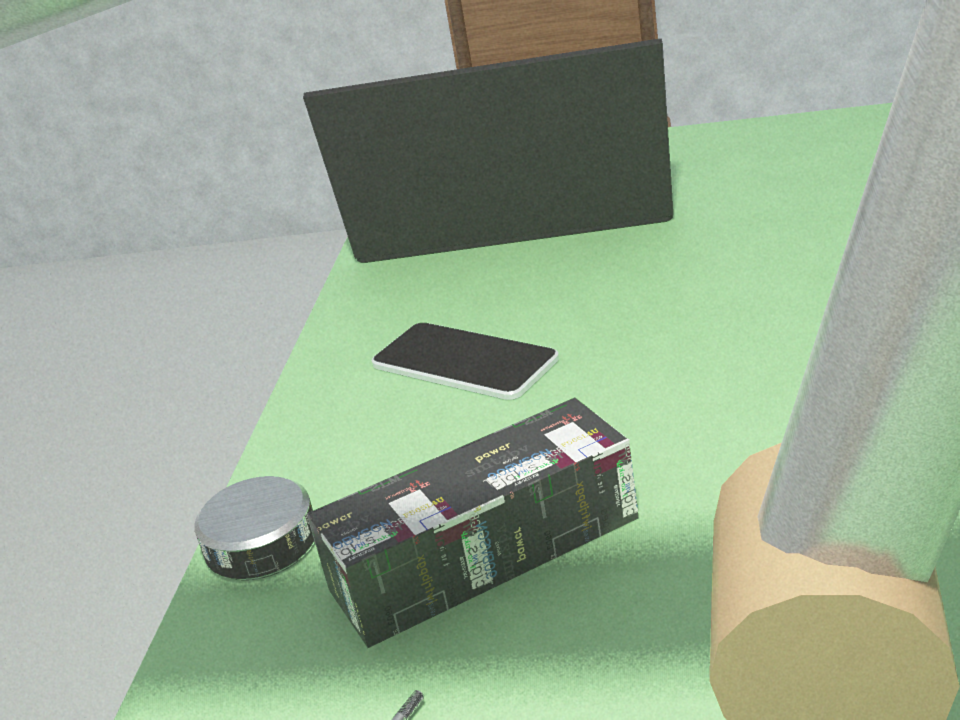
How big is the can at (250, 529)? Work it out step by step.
Physical span ≈ 8.3 cm
Edge pixels: (200, 546), (312, 509)
Apparent span = √((312 - 200)² + (546 - 509)²) = 118 px
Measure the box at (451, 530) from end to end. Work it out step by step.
Physical span ≈ 22.2 cm
Edge pixels: (327, 584), (630, 453)
Apparent span = √((630 - 327)² + (584 - 453)²) = 330 px
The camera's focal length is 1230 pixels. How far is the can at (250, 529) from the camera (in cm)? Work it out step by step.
Depth = focal length × physical span / apparent span = 1230 × 8.3 / 118 = 86.5 cm
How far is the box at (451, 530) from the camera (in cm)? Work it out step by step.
Depth = focal length × physical span / apparent span = 1230 × 22.2 / 330 = 82.7 cm
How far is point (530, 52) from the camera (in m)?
2.540
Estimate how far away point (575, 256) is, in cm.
123.6
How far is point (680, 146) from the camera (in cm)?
143.9
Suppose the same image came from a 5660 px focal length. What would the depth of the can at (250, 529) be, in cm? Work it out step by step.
Depth = focal length × physical span / apparent span = 5660 × 8.3 / 118 = 398.1 cm
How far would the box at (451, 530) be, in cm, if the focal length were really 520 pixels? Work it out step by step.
Depth = focal length × physical span / apparent span = 520 × 22.2 / 330 = 35.0 cm
